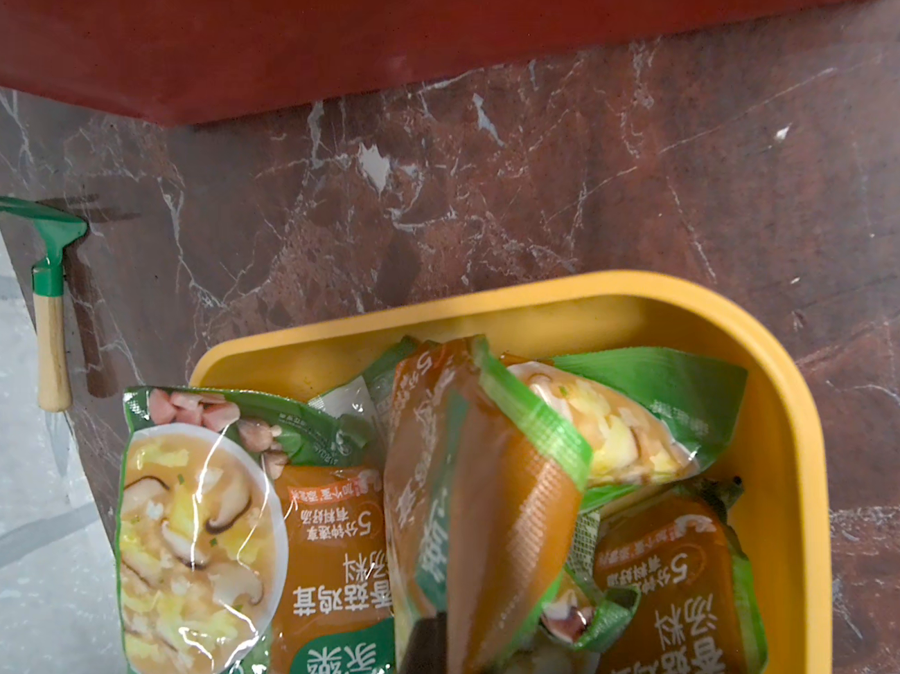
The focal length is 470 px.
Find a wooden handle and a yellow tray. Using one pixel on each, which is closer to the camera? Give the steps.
Wooden handle: at (56, 391), depth ≈ 36.3 cm
Yellow tray: at (601, 310), depth ≈ 13.5 cm
Comparison: 13.5 < 36.3
Answer: yellow tray
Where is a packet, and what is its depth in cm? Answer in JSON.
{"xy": [254, 584], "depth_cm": 19.5}
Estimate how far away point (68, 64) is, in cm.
15.3
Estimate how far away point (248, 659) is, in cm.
18.8
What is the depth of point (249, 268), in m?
0.268
